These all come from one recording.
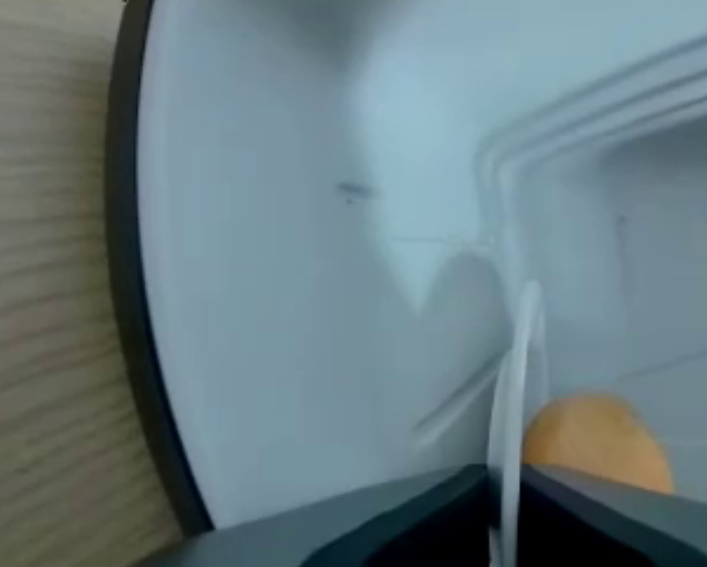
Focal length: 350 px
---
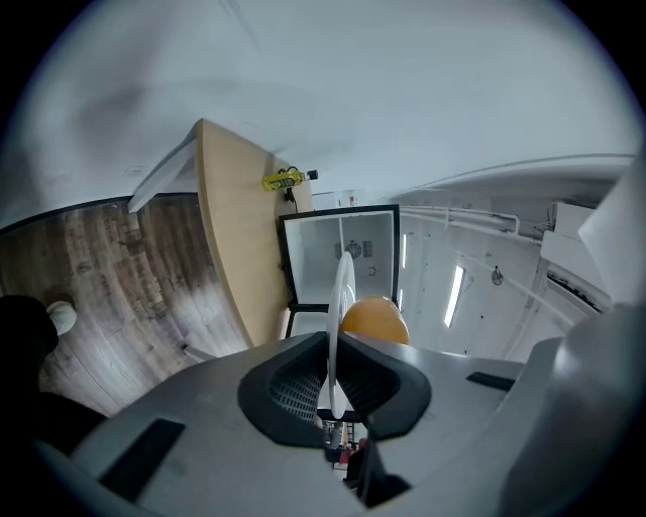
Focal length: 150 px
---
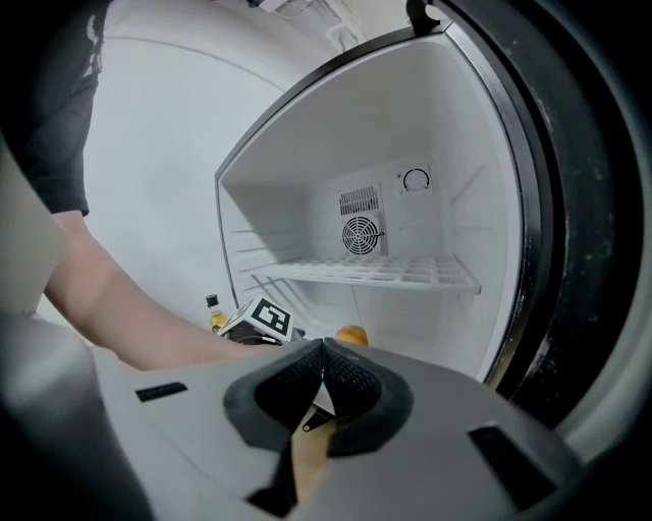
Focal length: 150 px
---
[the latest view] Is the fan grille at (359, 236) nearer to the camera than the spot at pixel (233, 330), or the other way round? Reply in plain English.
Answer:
The spot at pixel (233, 330), by the look of it.
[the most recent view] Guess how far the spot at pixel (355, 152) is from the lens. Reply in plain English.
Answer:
0.210 m, roughly.
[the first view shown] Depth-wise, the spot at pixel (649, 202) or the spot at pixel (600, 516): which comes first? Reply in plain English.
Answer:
The spot at pixel (600, 516), by the look of it.
